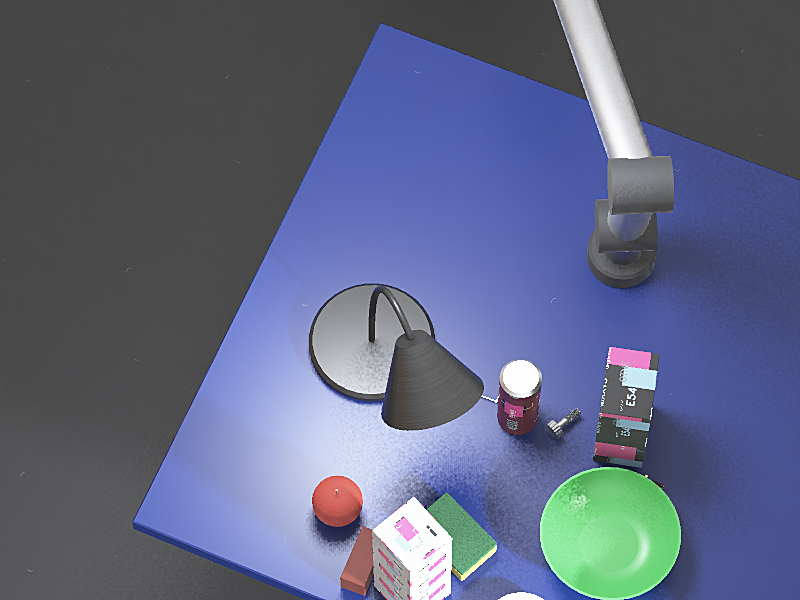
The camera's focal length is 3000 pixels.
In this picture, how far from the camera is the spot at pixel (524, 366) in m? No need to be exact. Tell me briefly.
Along the camera's viewing axis, the spot at pixel (524, 366) is 3.8 m out.

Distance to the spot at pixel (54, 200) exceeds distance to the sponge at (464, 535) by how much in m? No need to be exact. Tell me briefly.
The range offset of the spot at pixel (54, 200) beyond the sponge at (464, 535) is 0.9 m.

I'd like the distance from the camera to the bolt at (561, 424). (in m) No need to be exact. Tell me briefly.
The bolt at (561, 424) is at a depth of 3.8 m.

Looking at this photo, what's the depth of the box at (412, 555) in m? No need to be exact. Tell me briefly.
Seen from the camera, the box at (412, 555) lies at a depth of 3.6 m.

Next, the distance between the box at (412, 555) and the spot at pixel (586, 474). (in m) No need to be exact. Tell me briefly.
As the crow flies, the box at (412, 555) to the spot at pixel (586, 474) is 0.3 m.

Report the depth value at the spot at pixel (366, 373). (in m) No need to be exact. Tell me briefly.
The spot at pixel (366, 373) lies at roughly 3.9 m from the camera.

